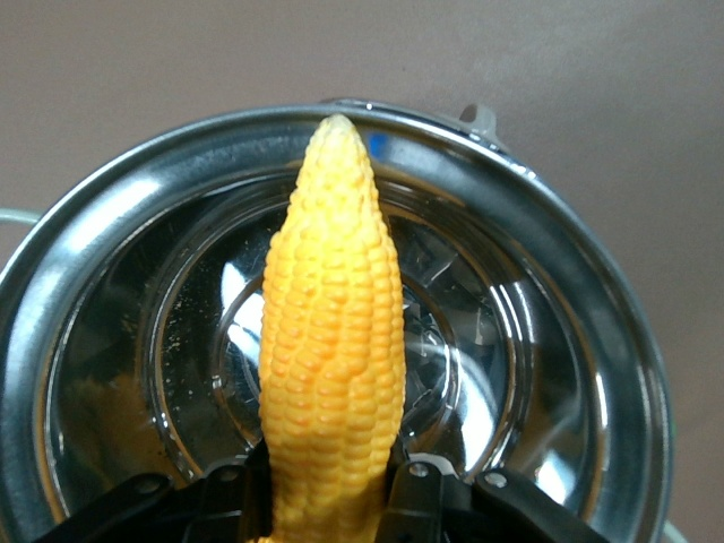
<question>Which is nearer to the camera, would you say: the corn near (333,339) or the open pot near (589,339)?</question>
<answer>the corn</answer>
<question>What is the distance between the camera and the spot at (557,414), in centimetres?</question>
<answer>16.2 centimetres or so.</answer>
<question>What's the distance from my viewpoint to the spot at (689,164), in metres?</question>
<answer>About 0.258 metres from the camera.</answer>
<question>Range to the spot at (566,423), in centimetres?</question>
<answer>Approximately 15.9 centimetres.</answer>
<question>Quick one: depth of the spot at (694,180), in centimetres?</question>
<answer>Roughly 25.9 centimetres.</answer>
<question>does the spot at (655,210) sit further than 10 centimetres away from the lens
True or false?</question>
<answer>true</answer>
